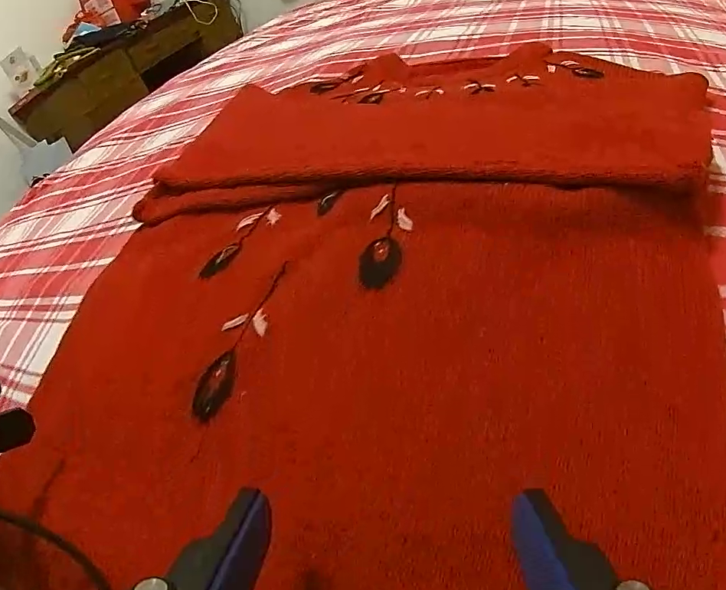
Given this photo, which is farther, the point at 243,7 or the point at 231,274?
the point at 243,7

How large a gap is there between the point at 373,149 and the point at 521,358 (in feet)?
0.554

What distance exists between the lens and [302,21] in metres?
0.953

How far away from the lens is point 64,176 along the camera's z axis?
0.619m

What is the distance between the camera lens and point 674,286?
0.151m

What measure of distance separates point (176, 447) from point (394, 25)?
0.672 meters

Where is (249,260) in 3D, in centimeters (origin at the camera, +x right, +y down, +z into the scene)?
(-6.1, -2.0, 24.7)

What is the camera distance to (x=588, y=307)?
15.8 centimetres

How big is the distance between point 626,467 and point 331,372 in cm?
11.1

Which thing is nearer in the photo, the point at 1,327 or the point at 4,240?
the point at 1,327

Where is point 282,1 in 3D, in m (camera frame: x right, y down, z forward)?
(-0.449, -1.640, 2.173)

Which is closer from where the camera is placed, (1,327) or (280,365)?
(280,365)

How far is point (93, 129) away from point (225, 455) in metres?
2.028

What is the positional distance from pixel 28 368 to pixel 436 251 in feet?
0.974

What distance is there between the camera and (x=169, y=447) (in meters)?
0.177

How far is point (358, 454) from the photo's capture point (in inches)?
5.81

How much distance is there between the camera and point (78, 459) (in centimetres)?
19.3

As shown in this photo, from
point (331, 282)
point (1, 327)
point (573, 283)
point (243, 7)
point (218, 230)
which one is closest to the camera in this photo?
point (573, 283)

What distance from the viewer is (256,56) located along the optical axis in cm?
75.0

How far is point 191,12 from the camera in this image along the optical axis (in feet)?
6.491

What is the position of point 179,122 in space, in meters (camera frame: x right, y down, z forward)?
(-0.248, -0.243, 0.571)

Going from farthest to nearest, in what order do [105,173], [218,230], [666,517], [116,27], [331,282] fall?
[116,27] → [105,173] → [218,230] → [331,282] → [666,517]

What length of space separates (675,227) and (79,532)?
0.983ft
